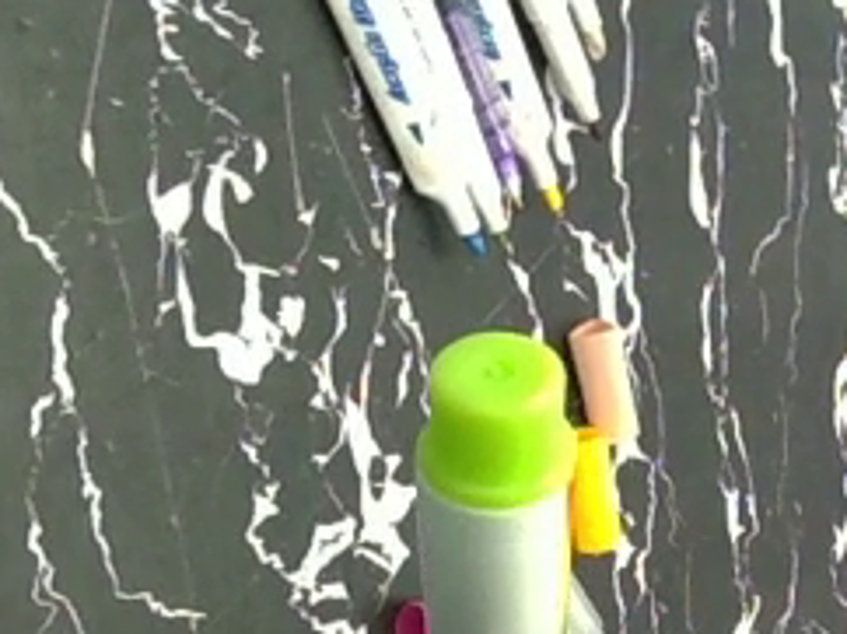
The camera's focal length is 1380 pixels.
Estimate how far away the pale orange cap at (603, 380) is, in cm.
35.0
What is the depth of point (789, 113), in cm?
44.1
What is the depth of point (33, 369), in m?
0.223
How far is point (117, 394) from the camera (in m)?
0.237
